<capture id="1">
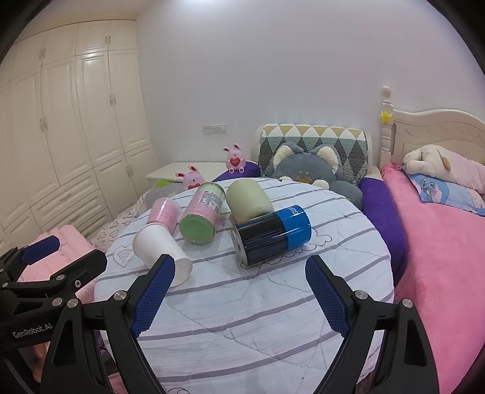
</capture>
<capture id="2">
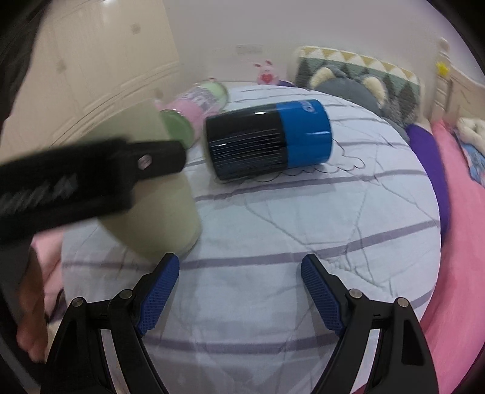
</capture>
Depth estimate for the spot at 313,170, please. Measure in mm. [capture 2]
169 mm.
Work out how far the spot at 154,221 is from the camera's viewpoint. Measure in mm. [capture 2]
100 mm.
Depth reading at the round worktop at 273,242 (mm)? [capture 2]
129 mm.
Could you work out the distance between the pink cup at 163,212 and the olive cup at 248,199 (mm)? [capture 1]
168 mm.
